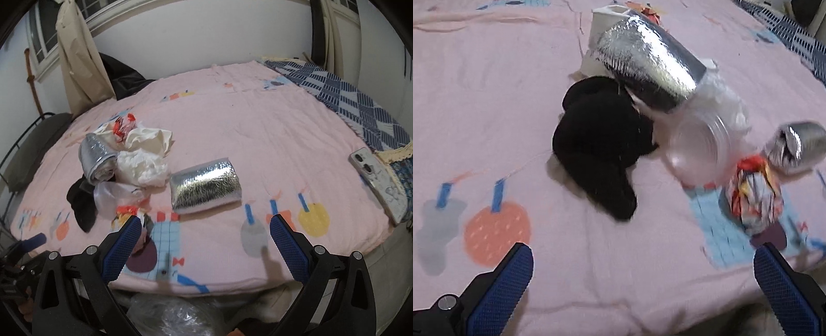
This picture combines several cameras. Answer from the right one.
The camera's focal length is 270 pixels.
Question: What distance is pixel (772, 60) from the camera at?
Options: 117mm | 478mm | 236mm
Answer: 478mm

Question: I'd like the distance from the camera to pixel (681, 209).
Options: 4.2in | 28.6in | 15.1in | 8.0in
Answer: 8.0in

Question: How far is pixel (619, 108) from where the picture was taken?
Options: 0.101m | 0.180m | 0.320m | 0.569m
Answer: 0.180m

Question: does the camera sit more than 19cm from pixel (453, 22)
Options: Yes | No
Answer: Yes

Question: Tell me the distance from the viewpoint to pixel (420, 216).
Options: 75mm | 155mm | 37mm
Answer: 155mm

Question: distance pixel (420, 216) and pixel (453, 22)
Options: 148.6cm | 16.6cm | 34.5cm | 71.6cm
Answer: 34.5cm

